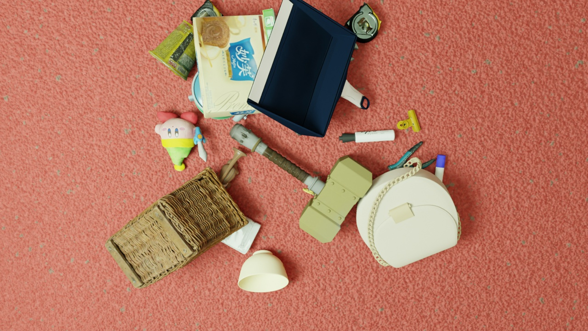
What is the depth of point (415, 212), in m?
0.898
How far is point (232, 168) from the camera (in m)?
0.979
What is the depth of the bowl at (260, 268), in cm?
100.3
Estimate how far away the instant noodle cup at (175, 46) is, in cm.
95.7
